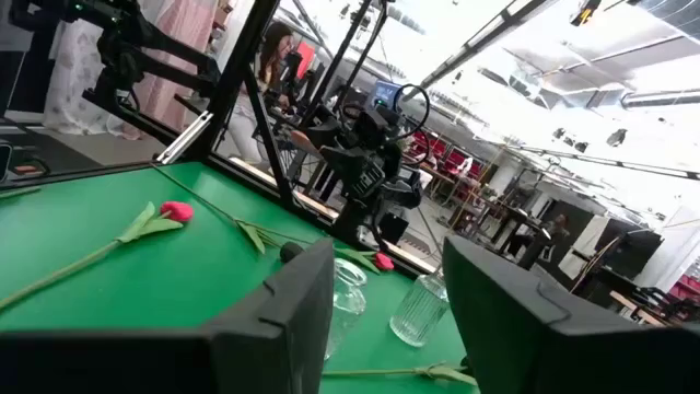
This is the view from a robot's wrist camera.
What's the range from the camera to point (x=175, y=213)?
48.5 cm
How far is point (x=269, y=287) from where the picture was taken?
7.3 cm
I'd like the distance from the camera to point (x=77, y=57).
231.9 cm
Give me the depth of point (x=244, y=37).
71.4 cm
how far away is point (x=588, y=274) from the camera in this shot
361.8 cm
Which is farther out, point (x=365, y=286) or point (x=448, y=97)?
point (x=448, y=97)
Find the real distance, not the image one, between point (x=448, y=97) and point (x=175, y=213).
552.6 cm
